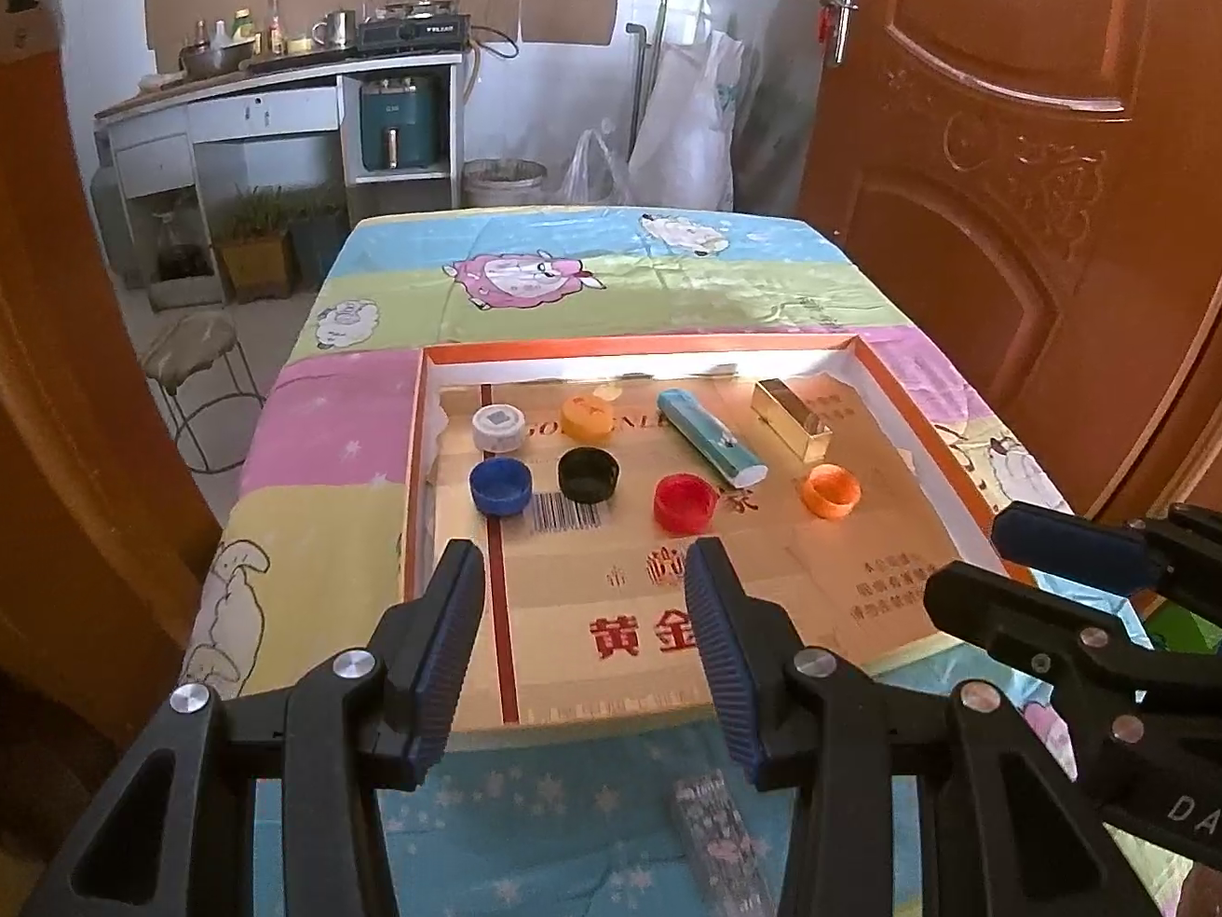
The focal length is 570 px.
- the blue cap at 498,484 width, estimated (centimeters): 3.0
- the white cap at 498,429 depth from viewpoint (centimeters): 30.6
- the blue cap at 498,484 camera range (centimeters): 27.6
